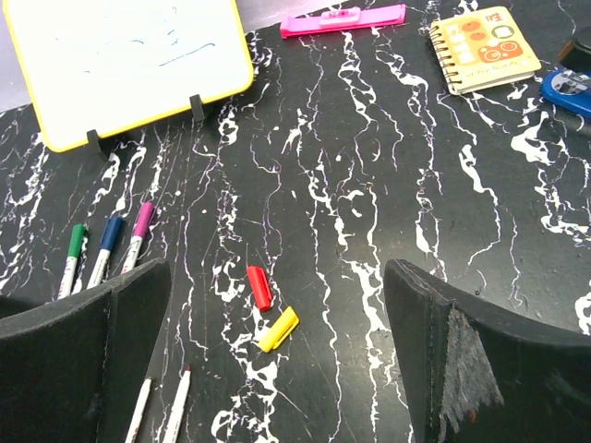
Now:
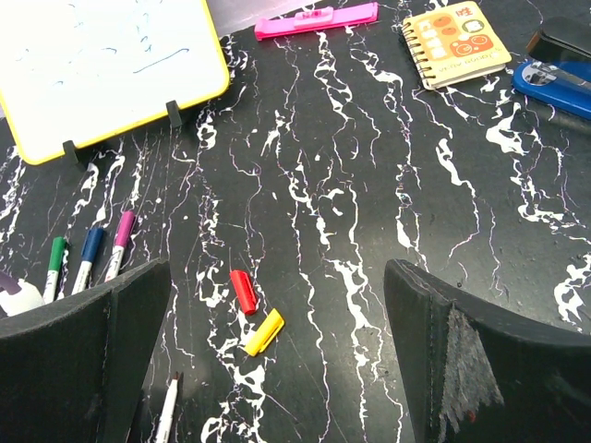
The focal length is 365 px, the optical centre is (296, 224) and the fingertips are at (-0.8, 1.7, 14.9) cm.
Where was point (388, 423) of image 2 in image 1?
[399, 426]
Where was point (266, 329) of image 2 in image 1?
[280, 326]
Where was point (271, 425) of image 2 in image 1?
[282, 421]
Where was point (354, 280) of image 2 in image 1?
[370, 282]
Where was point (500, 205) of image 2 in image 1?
[523, 214]
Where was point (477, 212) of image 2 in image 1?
[499, 221]
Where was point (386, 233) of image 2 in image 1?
[405, 237]
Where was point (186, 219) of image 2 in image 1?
[204, 212]
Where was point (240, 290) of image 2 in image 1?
[256, 286]
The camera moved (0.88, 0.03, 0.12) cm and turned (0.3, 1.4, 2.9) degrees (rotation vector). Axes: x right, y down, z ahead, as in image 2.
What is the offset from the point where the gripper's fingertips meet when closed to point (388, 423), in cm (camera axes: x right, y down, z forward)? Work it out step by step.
In image 1: (399, 426)
Lens distortion: small
Without the rotation = (399, 426) rotated by (-0.3, -1.4, -2.9) degrees = (400, 422)
Parallax in x = 400 - 388 = 12 px
Pixels from centre = 400 - 296 = 104 px
Depth = (focal length × move right - pixels from centre × move ahead) / parallax = (365 × 0.88 - 104 × 0.12) / 12 = (321.2 - 12.48) / 12 = 308.72 / 12 = 25.7 cm
Right of the camera ≈ 6.6 cm
Down from the camera ≈ 14.1 cm
From the fingertips = (right, down, depth) - fingertips = (6.6, 14.1, 25.7) - (-0.8, 1.7, 14.9) = (7.4, 12.4, 10.8) cm
Between the fingers? no
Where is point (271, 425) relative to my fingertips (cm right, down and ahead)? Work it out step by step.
In image 1: (282, 421)
Lens distortion: small
Without the rotation = (282, 421) rotated by (-0.3, -1.4, -2.9) degrees = (283, 424)
Parallax in x = 283 - 271 = 12 px
Pixels from centre = 283 - 296 = -13 px
Depth = (focal length × move right - pixels from centre × move ahead) / parallax = (365 × 0.88 - (-13) × 0.12) / 12 = (321.2 - (-1.56)) / 12 = 322.76 / 12 = 26.9 cm
Right of the camera = (x - centre x) × depth / focal length = (271 - 296) × 26.9 / 365 = -1.8 cm
Down from the camera = (y - centre y) × depth / focal length = (425 - 224) × 26.9 / 365 = 14.8 cm
From the fingertips = (right, down, depth) - fingertips = (-1.8, 14.8, 26.9) - (-0.8, 1.7, 14.9) = (-1.0, 13.1, 12.0) cm
Between the fingers? no
